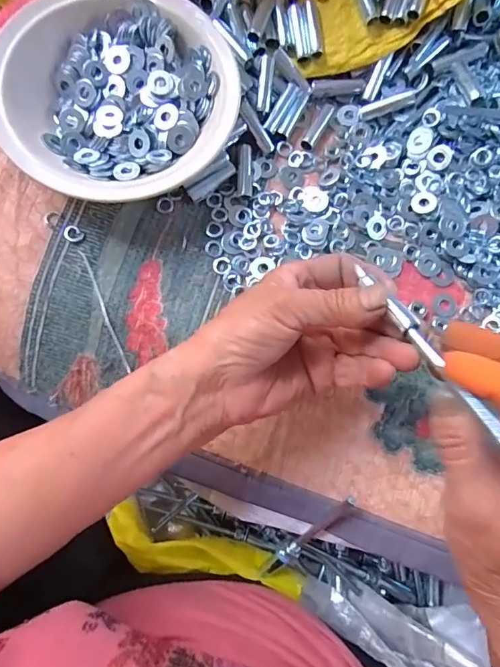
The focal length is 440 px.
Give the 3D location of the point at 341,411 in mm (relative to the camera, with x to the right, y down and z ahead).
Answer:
(65, 55, 322)

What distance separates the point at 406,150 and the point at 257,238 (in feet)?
0.462

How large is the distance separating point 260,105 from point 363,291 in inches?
7.66

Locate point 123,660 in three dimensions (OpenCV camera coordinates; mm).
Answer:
(-63, 162, 225)

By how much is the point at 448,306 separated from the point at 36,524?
0.315 meters

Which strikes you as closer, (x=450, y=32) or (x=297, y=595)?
(x=450, y=32)

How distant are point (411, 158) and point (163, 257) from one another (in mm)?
212

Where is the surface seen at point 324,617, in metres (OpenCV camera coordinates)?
(0.063, 0.239, 0.384)

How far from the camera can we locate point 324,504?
1.082ft

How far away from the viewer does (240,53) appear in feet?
1.098

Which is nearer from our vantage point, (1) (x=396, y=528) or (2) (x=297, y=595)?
(1) (x=396, y=528)

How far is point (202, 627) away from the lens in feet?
1.015

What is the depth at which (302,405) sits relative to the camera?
32.5 cm

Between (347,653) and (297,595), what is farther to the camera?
(297,595)

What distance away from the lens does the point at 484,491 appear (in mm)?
206

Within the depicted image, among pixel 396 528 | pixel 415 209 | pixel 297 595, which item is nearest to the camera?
pixel 396 528

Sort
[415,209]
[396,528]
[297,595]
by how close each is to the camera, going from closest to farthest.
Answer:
1. [396,528]
2. [415,209]
3. [297,595]

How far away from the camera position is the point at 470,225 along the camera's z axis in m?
0.339

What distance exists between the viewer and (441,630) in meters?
0.383

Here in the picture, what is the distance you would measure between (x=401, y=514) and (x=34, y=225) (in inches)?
13.23

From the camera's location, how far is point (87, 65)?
0.320 metres

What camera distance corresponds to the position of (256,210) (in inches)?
13.62

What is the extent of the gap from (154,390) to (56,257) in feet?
0.485
